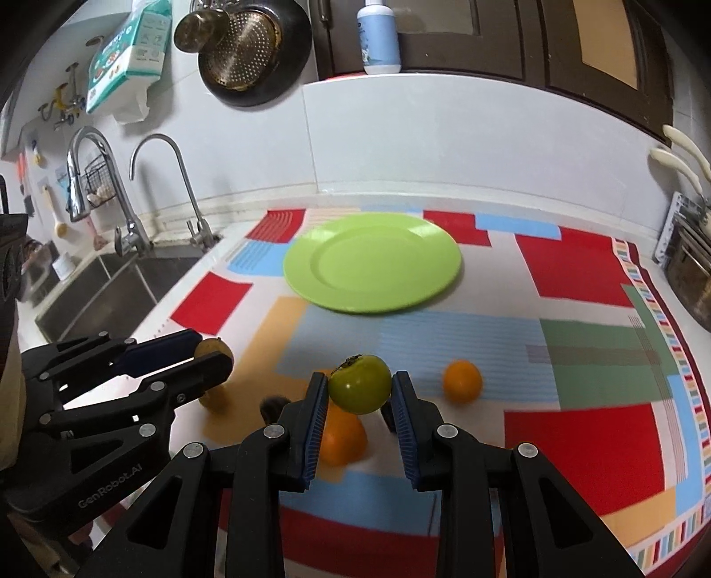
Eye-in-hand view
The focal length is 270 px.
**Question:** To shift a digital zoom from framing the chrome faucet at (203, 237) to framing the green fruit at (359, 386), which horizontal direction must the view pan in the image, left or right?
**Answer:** Right.

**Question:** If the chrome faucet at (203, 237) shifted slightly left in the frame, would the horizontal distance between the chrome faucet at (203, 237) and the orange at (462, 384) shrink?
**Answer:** No.

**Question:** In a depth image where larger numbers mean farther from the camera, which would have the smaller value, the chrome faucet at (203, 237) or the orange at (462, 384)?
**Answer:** The orange.

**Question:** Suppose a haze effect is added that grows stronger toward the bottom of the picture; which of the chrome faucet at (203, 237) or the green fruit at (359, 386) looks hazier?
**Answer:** The green fruit.

